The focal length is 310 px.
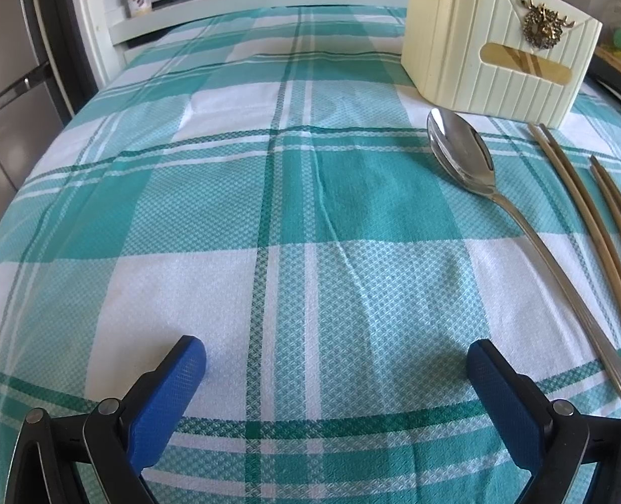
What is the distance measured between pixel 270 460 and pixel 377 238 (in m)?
0.104

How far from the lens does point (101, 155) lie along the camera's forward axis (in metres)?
0.203

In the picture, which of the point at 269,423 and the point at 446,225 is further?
the point at 446,225

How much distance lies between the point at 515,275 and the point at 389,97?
6.88 inches

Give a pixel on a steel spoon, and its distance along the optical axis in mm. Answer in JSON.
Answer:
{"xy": [464, 156], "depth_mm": 159}

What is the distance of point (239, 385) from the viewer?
0.342 ft

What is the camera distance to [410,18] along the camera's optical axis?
0.224m

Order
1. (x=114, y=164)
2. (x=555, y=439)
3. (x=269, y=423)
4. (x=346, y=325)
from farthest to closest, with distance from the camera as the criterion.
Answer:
1. (x=114, y=164)
2. (x=346, y=325)
3. (x=269, y=423)
4. (x=555, y=439)

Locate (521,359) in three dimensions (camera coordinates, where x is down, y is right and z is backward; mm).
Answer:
(45, 86, -101)

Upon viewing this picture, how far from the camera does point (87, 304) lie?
4.94 inches

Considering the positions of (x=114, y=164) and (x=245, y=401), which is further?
(x=114, y=164)

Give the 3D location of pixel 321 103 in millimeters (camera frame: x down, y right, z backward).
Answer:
(-114, 7, -218)

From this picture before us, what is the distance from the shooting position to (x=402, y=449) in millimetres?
87

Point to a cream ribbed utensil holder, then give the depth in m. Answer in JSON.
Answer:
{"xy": [494, 46], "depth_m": 0.163}

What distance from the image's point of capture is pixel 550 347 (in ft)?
0.332

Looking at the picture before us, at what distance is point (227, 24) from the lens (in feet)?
1.422

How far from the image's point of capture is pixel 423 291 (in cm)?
12.4

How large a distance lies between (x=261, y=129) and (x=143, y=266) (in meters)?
0.120

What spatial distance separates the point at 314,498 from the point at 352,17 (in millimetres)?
592
